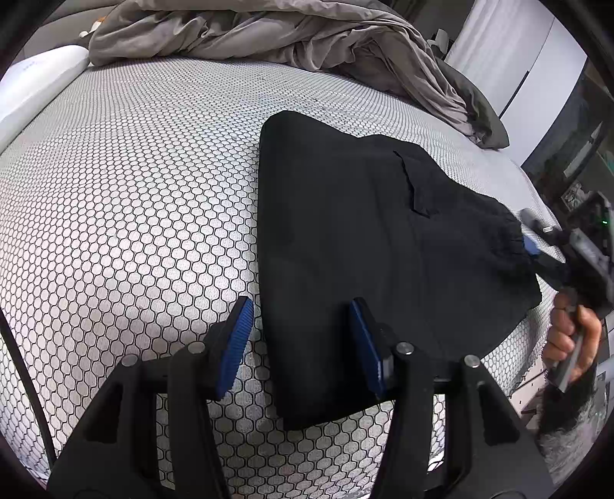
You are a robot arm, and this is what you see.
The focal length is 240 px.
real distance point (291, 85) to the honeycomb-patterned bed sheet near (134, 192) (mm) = 415
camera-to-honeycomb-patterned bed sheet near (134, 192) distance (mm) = 174
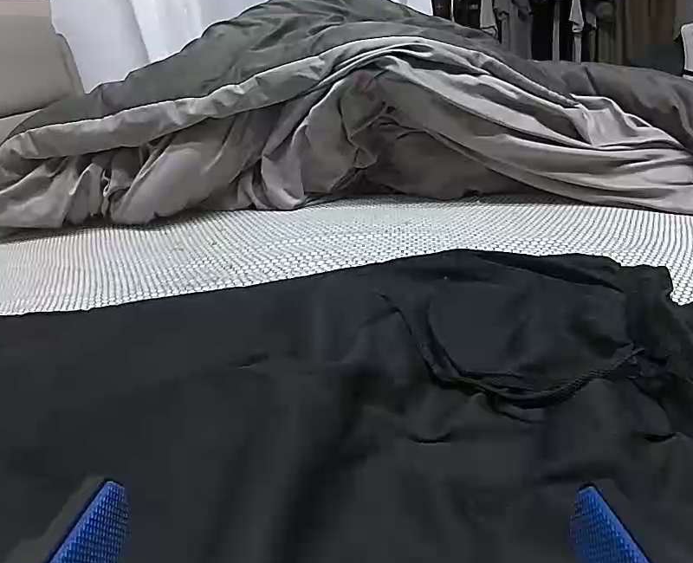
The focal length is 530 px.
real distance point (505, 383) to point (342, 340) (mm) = 135
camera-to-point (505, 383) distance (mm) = 315
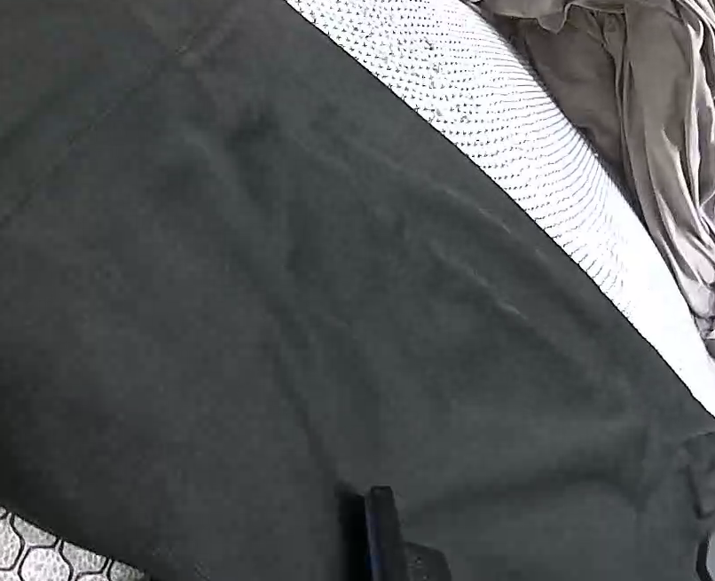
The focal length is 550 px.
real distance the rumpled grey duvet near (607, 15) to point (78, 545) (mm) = 756
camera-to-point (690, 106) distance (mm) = 590
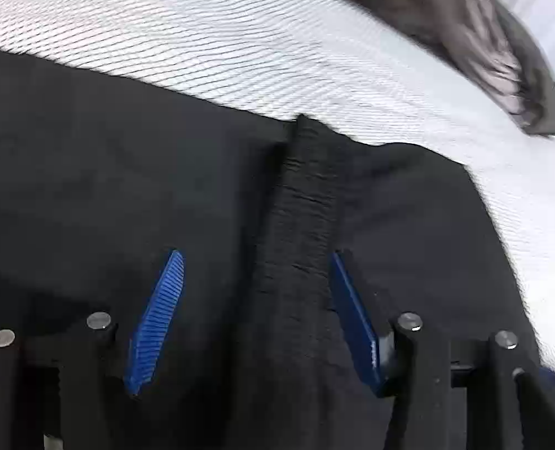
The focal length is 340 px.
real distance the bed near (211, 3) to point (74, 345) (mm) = 423
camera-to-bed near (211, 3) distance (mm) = 358
